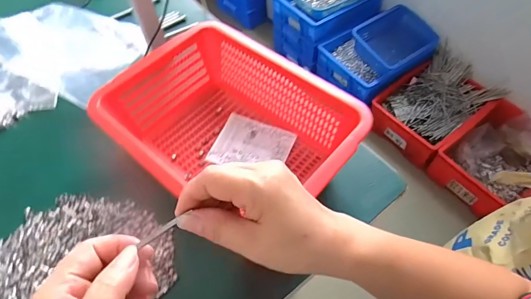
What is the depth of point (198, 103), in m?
0.407
